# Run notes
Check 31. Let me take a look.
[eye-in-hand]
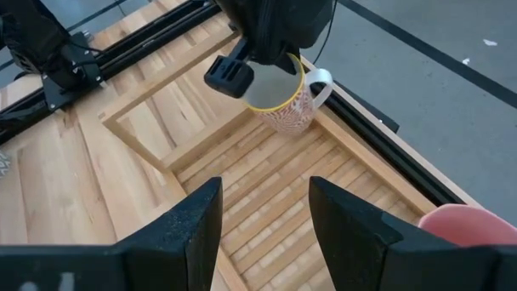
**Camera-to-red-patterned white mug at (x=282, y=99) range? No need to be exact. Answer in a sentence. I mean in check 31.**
The camera is 334 mm from the red-patterned white mug at (x=282, y=99).

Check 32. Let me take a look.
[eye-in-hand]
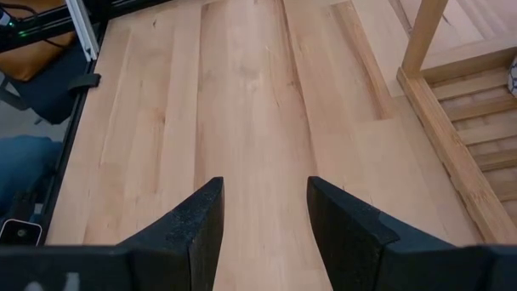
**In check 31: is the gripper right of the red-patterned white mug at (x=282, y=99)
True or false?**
false

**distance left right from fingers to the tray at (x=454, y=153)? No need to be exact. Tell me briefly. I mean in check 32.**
168 mm right, more or less.

